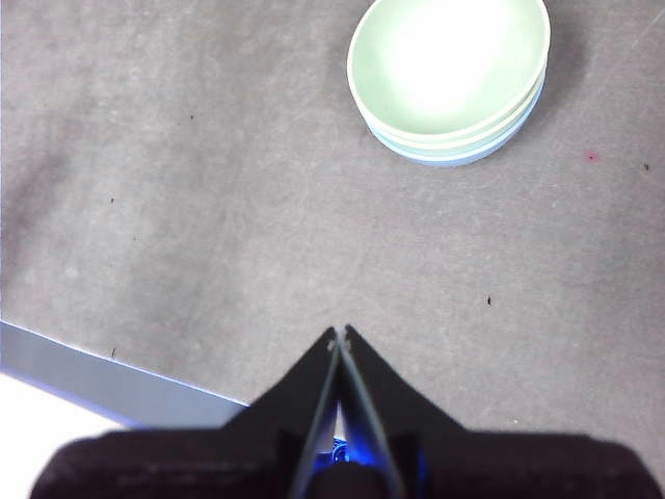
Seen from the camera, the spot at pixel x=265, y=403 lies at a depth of 8.8 centimetres.
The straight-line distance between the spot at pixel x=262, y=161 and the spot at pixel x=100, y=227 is 19.3 centimetres.
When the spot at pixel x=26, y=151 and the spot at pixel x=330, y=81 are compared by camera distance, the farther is the spot at pixel x=26, y=151.
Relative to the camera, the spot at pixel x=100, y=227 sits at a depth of 49.5 centimetres.
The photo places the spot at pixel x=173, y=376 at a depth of 42.8 centimetres.
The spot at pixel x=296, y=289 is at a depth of 41.0 centimetres.
